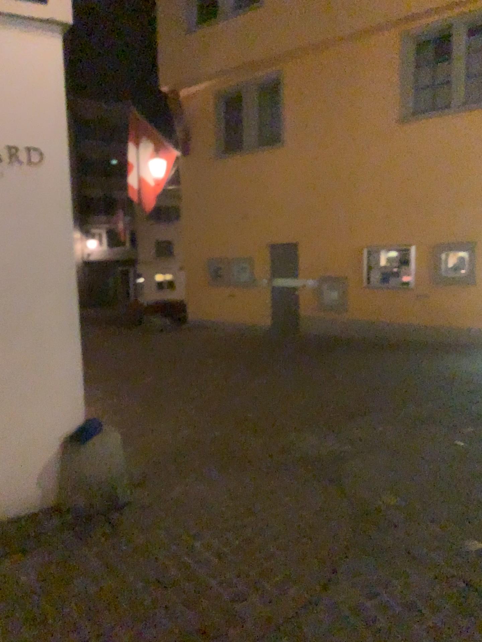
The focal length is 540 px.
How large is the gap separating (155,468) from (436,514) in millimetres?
1959

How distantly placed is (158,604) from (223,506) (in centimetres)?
100

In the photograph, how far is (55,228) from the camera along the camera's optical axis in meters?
3.41

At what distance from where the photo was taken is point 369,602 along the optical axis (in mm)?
2510

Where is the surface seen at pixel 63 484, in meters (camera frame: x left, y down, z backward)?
(1.16, 1.11, -3.53)

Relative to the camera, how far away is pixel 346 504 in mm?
3527

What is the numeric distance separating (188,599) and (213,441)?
2030 mm

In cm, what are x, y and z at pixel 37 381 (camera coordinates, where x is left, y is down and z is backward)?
(129, 43, -343)

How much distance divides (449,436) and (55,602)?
3.36 meters

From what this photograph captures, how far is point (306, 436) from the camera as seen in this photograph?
4688mm

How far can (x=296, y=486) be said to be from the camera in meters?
3.78

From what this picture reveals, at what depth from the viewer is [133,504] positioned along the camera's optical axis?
11.4ft

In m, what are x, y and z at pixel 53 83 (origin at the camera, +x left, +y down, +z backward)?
(1.15, -1.42, -3.30)

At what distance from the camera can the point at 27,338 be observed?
3.38 metres

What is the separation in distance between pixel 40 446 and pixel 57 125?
80.0 inches

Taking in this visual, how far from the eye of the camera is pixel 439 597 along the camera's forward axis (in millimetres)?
2537

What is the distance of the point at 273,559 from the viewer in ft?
9.50
